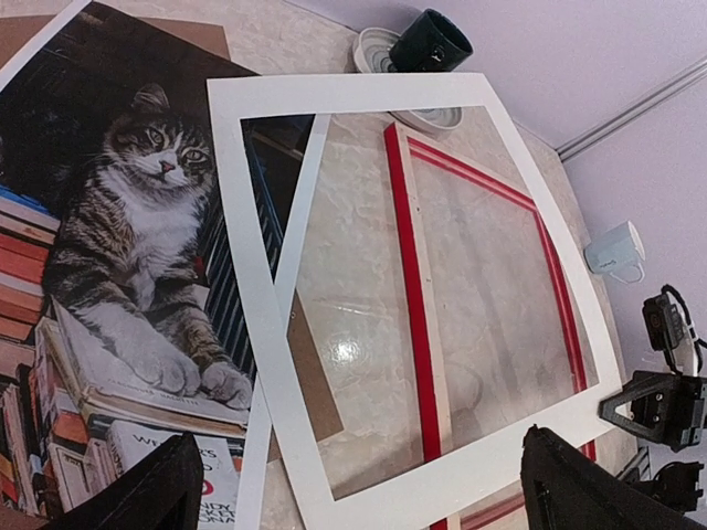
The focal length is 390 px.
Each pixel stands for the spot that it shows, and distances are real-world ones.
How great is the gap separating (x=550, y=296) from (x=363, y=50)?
1.436 feet

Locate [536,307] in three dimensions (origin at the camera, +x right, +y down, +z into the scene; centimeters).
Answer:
(24.7, 5.7, 49.0)

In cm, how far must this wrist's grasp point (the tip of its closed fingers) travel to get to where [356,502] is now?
19.7

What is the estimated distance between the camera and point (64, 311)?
18.7 centimetres

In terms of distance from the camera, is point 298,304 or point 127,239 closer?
point 127,239

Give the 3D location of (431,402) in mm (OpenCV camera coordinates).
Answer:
(64, 114, 308)

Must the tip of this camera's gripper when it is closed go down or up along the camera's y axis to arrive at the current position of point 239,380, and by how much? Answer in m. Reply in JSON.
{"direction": "down", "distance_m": 0.023}

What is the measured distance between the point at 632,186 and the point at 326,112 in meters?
0.770

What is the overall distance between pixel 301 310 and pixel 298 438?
0.092 meters

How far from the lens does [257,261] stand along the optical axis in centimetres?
27.7

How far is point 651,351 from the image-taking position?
65.6 centimetres

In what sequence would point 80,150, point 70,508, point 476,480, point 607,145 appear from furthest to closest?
point 607,145 → point 476,480 → point 80,150 → point 70,508

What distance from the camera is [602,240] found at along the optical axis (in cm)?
65.3

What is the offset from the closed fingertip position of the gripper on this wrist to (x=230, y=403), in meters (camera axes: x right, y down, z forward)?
(-0.079, 0.036, 0.133)

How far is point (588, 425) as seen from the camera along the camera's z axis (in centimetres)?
28.7

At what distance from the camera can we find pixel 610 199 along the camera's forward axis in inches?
30.91

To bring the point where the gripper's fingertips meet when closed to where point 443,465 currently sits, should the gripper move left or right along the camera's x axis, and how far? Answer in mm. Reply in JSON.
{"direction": "right", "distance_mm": 70}

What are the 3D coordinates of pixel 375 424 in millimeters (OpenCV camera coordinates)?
(16, 124, 286)

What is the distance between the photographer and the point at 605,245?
64.1cm

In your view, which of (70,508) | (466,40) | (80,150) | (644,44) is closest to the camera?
(70,508)

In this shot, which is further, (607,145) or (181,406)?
(607,145)

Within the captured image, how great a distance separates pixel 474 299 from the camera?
1.354 feet

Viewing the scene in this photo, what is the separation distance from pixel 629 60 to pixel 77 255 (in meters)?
0.925

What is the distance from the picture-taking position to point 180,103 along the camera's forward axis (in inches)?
11.27

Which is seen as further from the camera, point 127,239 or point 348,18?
point 348,18

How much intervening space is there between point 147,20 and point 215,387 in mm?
346

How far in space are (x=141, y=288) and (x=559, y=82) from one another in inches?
31.39
